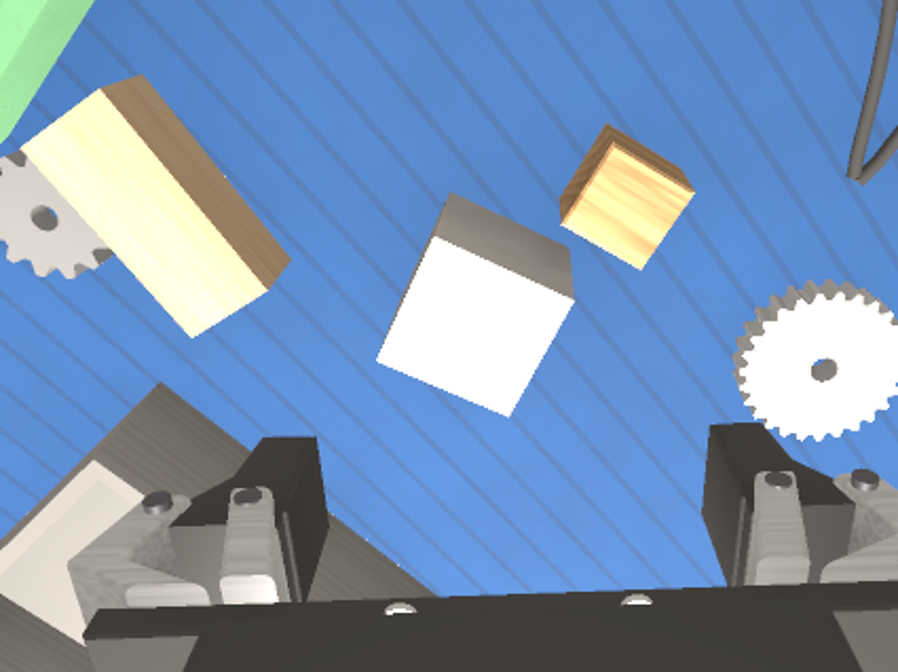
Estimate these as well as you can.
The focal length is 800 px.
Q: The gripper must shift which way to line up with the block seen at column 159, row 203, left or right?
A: left
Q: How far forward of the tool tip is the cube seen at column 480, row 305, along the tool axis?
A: 6.8 cm
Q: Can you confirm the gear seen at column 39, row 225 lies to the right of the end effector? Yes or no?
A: no
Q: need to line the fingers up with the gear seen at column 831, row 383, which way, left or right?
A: right
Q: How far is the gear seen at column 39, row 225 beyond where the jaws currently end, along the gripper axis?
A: 10.7 cm
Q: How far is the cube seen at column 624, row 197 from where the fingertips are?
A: 9.3 cm
